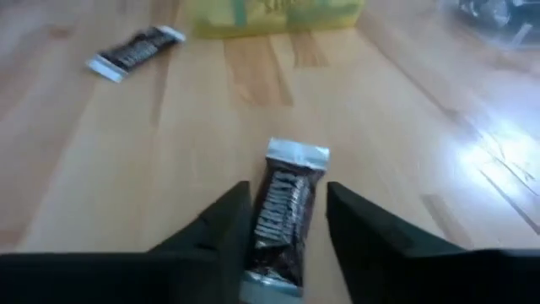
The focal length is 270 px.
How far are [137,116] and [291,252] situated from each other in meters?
0.131

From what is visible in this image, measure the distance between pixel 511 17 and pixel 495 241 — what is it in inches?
10.35

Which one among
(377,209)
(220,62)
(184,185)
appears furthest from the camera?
(220,62)

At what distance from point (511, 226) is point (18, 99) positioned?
0.299 metres

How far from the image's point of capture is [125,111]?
179 mm

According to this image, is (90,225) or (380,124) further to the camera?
(380,124)

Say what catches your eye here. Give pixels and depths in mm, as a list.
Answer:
- dark candy bar (281, 217): 114 mm

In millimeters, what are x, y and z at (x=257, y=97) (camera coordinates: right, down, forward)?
(-8, -38, 196)

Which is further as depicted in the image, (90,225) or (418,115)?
(418,115)

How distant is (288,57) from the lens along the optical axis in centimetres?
24.2

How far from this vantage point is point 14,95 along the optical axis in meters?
0.185

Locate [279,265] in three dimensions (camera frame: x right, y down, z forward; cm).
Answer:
(0.4, 4.3, 10.3)

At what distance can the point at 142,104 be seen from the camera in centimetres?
18.4

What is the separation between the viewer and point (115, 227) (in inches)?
4.76

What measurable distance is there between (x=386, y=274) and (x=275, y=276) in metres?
0.047

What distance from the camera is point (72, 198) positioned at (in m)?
0.131

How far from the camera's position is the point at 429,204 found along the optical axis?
138 mm

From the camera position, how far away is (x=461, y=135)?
0.176 m
